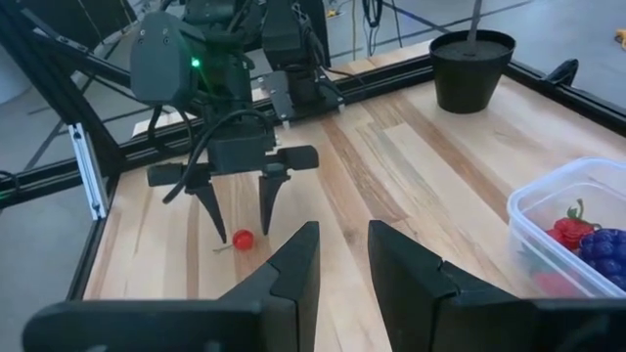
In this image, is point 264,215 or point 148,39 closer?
point 148,39

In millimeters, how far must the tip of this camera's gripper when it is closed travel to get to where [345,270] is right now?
254

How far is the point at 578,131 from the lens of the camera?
17.63 inches

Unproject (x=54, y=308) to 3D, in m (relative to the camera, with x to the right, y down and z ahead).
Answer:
(-0.029, 0.015, 0.035)

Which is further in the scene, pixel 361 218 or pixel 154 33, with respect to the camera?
pixel 361 218

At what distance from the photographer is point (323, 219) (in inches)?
16.05

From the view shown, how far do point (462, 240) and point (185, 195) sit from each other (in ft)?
1.283

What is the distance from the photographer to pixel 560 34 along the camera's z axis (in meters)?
2.582

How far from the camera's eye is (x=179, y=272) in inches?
15.09

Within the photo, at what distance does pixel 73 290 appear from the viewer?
38.5cm

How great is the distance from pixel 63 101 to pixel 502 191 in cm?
62.4

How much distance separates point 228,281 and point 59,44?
0.394 metres

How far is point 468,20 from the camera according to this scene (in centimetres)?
313.2

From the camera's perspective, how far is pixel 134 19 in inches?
195.89

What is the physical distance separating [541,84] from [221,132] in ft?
1.733

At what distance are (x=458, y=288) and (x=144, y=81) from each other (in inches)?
11.67

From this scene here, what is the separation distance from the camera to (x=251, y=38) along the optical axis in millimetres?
335

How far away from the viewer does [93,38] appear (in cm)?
408.3

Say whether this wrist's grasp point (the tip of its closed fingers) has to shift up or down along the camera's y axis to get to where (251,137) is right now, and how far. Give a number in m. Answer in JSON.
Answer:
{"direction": "up", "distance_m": 0.056}

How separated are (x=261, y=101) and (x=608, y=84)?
2415mm

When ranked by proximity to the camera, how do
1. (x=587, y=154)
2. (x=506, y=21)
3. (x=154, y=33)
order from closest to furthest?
1. (x=154, y=33)
2. (x=587, y=154)
3. (x=506, y=21)

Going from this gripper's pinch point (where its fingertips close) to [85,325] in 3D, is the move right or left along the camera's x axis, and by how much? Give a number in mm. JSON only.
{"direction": "left", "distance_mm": 36}

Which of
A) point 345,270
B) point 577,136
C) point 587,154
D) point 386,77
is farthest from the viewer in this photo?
point 386,77

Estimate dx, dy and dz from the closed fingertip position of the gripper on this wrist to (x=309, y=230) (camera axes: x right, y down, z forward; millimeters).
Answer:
(-12, -3, -13)

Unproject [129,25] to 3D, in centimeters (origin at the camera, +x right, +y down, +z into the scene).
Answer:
(-283.0, -232.6, 481.0)

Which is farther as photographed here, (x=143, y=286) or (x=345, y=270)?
(x=143, y=286)

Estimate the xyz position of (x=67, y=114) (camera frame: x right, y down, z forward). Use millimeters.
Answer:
(-376, -96, 478)
